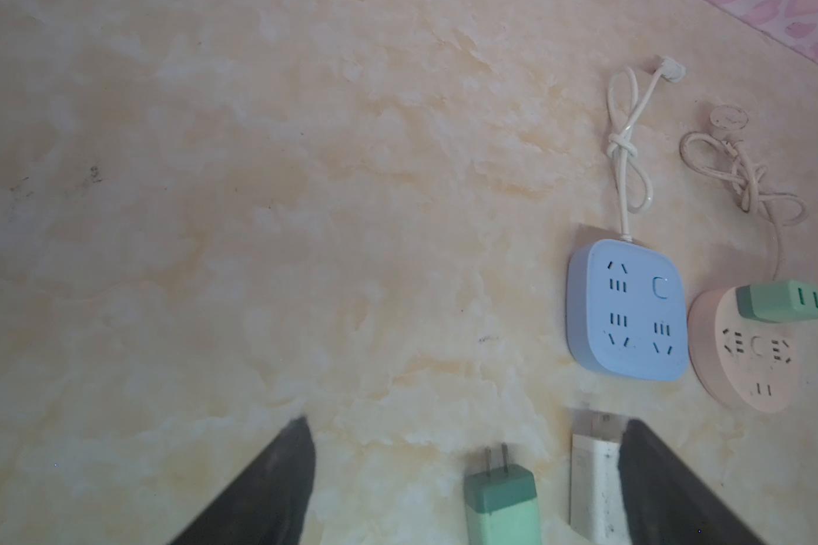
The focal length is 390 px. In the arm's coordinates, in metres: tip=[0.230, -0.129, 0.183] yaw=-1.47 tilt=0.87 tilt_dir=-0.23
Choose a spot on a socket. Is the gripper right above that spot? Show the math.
Socket: at (742, 352)
Spot straight below the gripper: (357, 401)
Offset right in the image ~ 0.316 m
Offset up in the image ~ 0.028 m
Image right, in the arm's axes = (cos(yaw), sin(yaw)) = (cos(-1.47), sin(-1.47)) = (0.101, -0.995)
Image up, in the arm's axes = (-sin(yaw), cos(yaw)) = (0.995, 0.101)
Move = offset right * image right + offset up * image up = 0.316 * (0.101, -0.995) + 0.028 * (0.995, 0.101) = (0.060, -0.312) m
New position = tip + move = (0.230, -0.129) + (0.060, -0.312) = (0.290, -0.441) m
Distance to move = sqrt(0.060**2 + (-0.312)**2) = 0.318 m
Lined up (within 0.02 m)? 0.318 >= 0.02, so no
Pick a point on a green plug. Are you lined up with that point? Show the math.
Green plug: at (503, 510)
Spot straight below the gripper: (357, 401)
Offset right in the image ~ 0.087 m
Offset up in the image ~ -0.058 m
Image right, in the arm's axes = (cos(yaw), sin(yaw)) = (cos(-1.47), sin(-1.47)) = (0.101, -0.995)
Image up, in the arm's axes = (-sin(yaw), cos(yaw)) = (0.995, 0.101)
Move = offset right * image right + offset up * image up = 0.087 * (0.101, -0.995) + (-0.058) * (0.995, 0.101) = (-0.049, -0.092) m
New position = tip + move = (0.230, -0.129) + (-0.049, -0.092) = (0.181, -0.221) m
Distance to move = sqrt((-0.049)**2 + (-0.092)**2) = 0.104 m
Lined up (within 0.02 m)? 0.104 >= 0.02, so no
